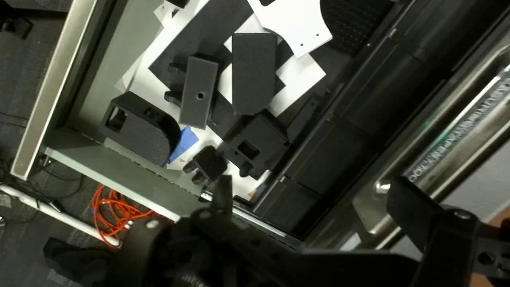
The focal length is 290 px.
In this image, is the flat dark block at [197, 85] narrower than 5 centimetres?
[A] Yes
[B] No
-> A
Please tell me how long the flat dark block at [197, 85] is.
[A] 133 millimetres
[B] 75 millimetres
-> B
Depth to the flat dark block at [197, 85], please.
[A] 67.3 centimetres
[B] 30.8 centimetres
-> B
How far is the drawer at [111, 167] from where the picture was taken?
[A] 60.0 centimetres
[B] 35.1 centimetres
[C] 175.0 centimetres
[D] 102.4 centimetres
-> B
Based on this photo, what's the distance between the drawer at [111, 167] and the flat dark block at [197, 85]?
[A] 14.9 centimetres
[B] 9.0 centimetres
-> A
